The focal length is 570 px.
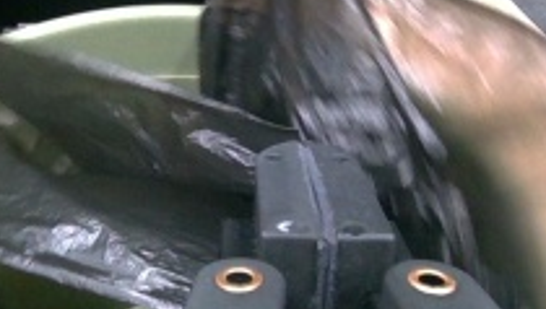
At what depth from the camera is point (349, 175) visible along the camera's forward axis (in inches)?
3.97

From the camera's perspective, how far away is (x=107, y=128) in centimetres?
16.6

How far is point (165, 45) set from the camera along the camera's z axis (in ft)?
0.793

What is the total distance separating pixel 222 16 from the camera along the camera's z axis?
8.36 inches

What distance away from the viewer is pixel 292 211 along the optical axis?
0.283 ft

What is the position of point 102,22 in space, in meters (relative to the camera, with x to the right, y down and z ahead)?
(-0.070, -0.055, 0.228)

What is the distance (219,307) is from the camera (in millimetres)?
67

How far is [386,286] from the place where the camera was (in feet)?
0.245

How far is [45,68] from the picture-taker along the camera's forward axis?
0.538 feet

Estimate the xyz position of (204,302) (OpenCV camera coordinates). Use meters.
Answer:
(-0.008, 0.018, 0.068)

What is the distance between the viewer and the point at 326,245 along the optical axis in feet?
0.260
